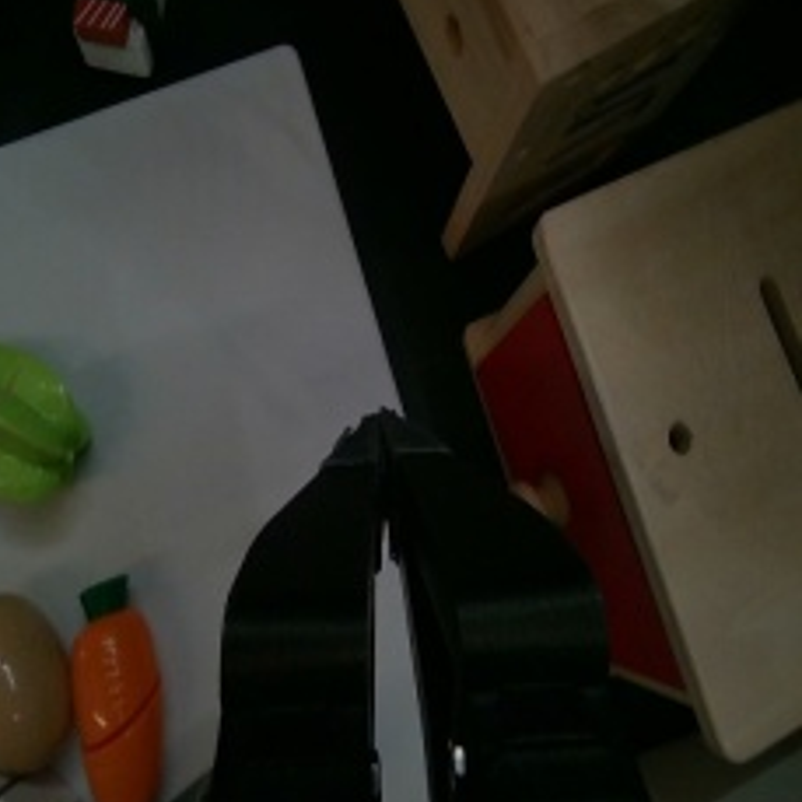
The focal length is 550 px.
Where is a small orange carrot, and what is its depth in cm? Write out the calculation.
Pixel: (117, 702)
Edges: (75, 700), (162, 700)
Apparent size = 162 − 75 = 87 px
True size ≈ 3.4 cm
Depth = focal length × true size ÷ apparent size = 550 × 3.4 ÷ 87 = 21.5 cm
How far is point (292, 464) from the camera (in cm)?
27.8
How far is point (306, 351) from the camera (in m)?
0.289
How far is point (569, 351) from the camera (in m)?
0.215
